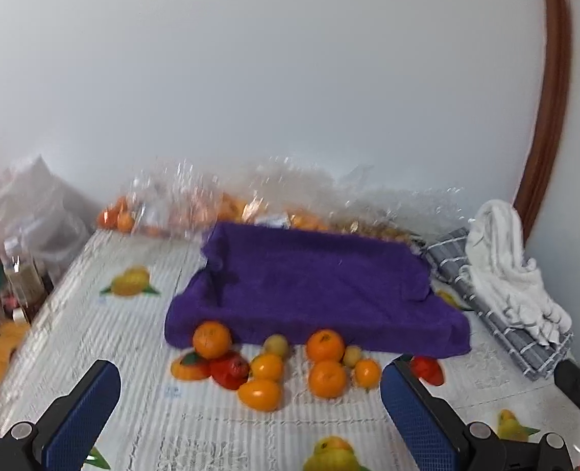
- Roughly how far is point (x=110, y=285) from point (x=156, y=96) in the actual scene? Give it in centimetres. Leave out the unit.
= 36.3
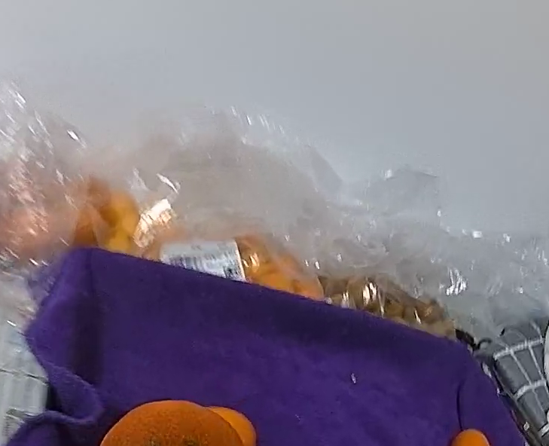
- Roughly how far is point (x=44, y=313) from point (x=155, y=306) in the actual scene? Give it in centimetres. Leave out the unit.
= 8.0
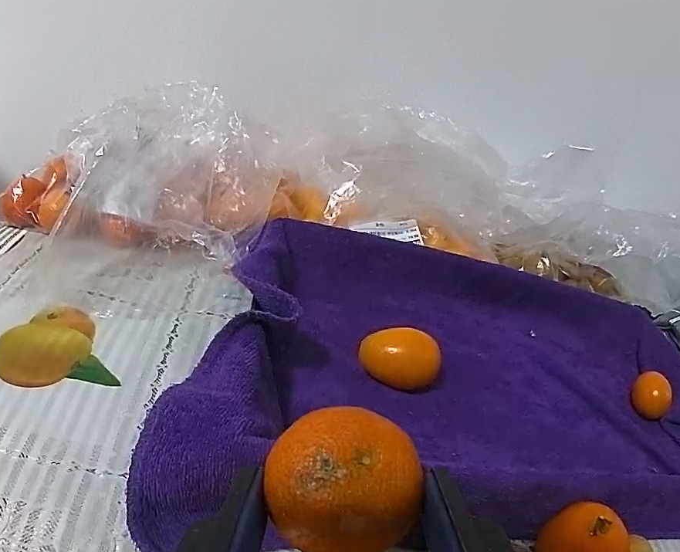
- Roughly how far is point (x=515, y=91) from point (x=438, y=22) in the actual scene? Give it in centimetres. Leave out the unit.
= 10.1
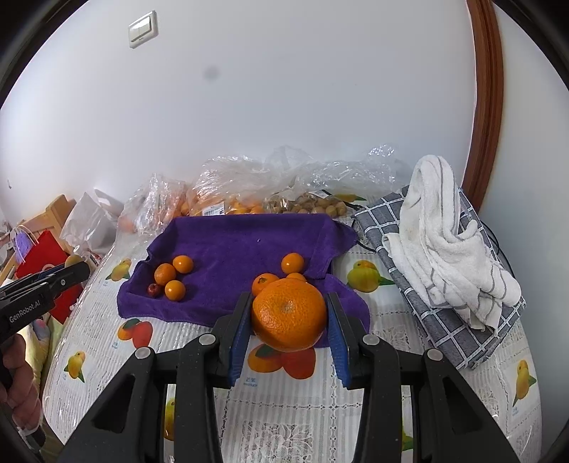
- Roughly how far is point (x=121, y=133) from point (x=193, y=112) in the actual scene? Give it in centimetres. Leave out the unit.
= 25.5
